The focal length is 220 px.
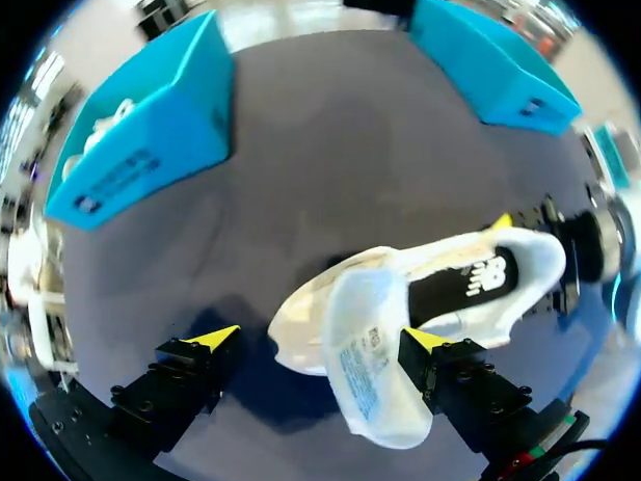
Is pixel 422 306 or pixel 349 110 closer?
pixel 422 306

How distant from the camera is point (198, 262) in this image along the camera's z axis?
0.784 feet

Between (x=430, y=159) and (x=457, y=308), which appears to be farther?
(x=430, y=159)

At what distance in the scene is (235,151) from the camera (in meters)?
0.266

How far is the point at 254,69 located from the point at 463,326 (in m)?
0.501

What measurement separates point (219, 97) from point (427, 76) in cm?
35.6

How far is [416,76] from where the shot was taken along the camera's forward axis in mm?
285

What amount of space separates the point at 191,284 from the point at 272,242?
118 millimetres

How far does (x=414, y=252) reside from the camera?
17.6 centimetres

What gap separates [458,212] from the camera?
0.768 ft

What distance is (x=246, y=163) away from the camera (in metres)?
0.261

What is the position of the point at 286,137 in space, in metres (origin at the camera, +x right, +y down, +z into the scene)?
(-0.045, -0.136, 0.265)

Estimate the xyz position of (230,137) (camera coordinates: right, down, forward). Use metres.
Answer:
(-0.129, -0.148, 0.271)

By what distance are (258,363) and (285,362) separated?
0.084 meters

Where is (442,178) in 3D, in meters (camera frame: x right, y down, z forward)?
(0.156, -0.081, 0.244)

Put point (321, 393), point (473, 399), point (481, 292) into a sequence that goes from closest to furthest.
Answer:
point (473, 399) → point (481, 292) → point (321, 393)

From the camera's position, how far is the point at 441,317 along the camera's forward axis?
0.178 m

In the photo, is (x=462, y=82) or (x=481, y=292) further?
(x=462, y=82)

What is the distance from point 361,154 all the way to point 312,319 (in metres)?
0.200

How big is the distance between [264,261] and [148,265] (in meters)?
0.186

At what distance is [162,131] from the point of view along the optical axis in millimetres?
169

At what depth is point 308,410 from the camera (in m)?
0.198

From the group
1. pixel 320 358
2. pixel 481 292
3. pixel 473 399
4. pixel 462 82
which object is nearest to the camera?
pixel 473 399
